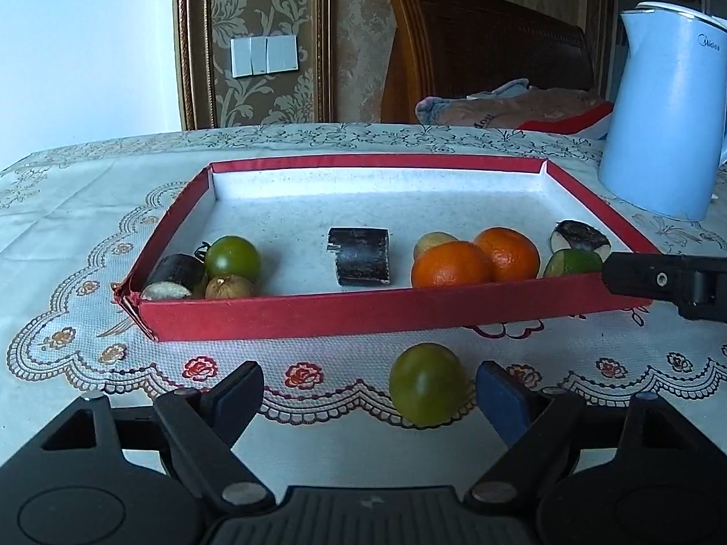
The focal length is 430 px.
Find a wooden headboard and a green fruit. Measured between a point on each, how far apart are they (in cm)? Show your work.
Wooden headboard: at (461, 42), depth ≈ 123.5 cm
Green fruit: at (427, 386), depth ≈ 15.7 cm
Offset in the image plane ≈ 82.2 cm
Depth offset = 123.5 - 15.7 = 107.8 cm
Total distance = √(offset in the image plane² + depth offset²) = √(82.2² + 107.8²) = 135.6 cm
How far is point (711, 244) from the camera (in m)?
0.318
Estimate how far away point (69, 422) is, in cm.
7.4
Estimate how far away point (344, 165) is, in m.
0.354
